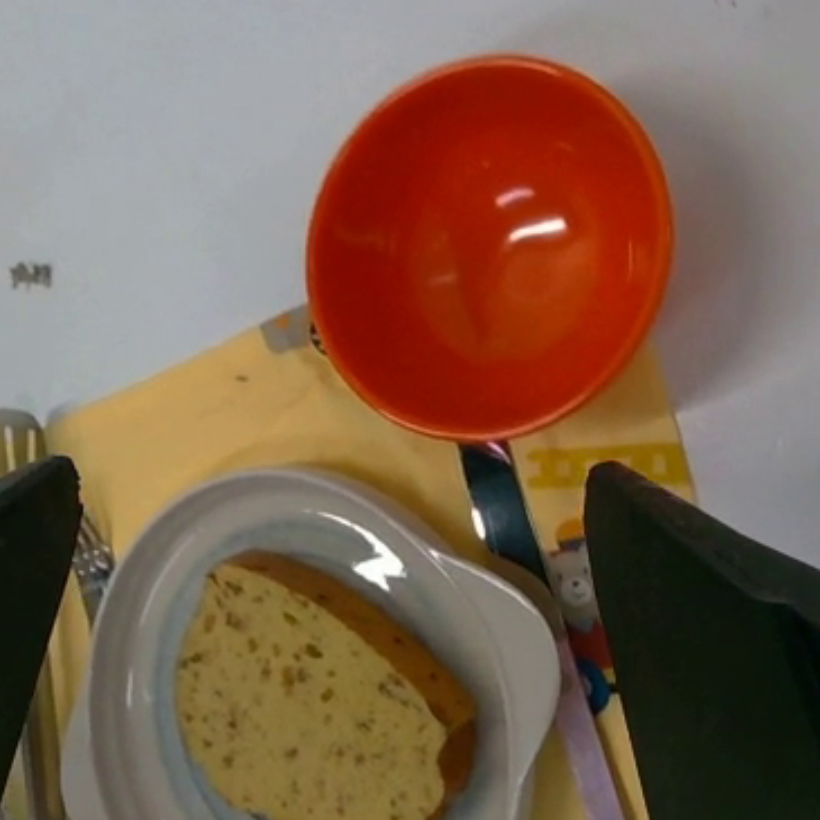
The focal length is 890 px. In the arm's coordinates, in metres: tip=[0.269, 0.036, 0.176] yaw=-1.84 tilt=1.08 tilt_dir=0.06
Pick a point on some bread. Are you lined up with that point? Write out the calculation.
Bread: pixel (329, 726)
Where the gripper would land if lowered straight down: (604, 477)
Error right in the picture ≈ -0.083 m
Error up in the picture ≈ -0.081 m
Picture right, in the arm's axes = (cos(yaw), sin(yaw)) = (cos(-1.84), sin(-1.84)) = (-0.266, -0.964)
Picture up, in the arm's axes = (-sin(yaw), cos(yaw)) = (0.964, -0.266)
Move = error right × picture right + error up × picture up = -0.083 × (-0.266, -0.964) + (-0.081) × (0.964, -0.266) = (-0.056, 0.102) m
Goal = tip + move = (0.269, 0.036) + (-0.056, 0.102) = (0.213, 0.138) m
Length of the move = √((-0.056)² + 0.102²) = 0.116 m
Lined up (within 0.02 m)? 0.116 ≥ 0.02, so no
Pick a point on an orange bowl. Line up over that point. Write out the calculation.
Orange bowl: pixel (488, 239)
Where the gripper would land if lowered straight down: (604, 477)
Error right in the picture ≈ -0.025 m
Error up in the picture ≈ 0.075 m
Picture right, in the arm's axes = (cos(yaw), sin(yaw)) = (cos(-1.84), sin(-1.84)) = (-0.266, -0.964)
Picture up, in the arm's axes = (-sin(yaw), cos(yaw)) = (0.964, -0.266)
Move = error right × picture right + error up × picture up = -0.025 × (-0.266, -0.964) + 0.075 × (0.964, -0.266) = (0.079, 0.004) m
Goal = tip + move = (0.269, 0.036) + (0.079, 0.004) = (0.348, 0.040) m
Length of the move = √(0.079² + 0.004²) = 0.079 m
Lined up to begin with (within 0.02 m)? 0.079 ≥ 0.02, so no
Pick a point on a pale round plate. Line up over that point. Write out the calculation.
Pale round plate: pixel (144, 805)
Where the gripper would land if lowered straight down: (604, 477)
Error right in the picture ≈ -0.185 m
Error up in the picture ≈ -0.131 m
Picture right, in the arm's axes = (cos(yaw), sin(yaw)) = (cos(-1.84), sin(-1.84)) = (-0.266, -0.964)
Picture up, in the arm's axes = (-sin(yaw), cos(yaw)) = (0.964, -0.266)
Move = error right × picture right + error up × picture up = -0.185 × (-0.266, -0.964) + (-0.131) × (0.964, -0.266) = (-0.077, 0.213) m
Goal = tip + move = (0.269, 0.036) + (-0.077, 0.213) = (0.192, 0.249) m
Length of the move = √((-0.077)² + 0.213²) = 0.226 m
Lined up to begin with (within 0.02 m)? 0.226 ≥ 0.02, so no
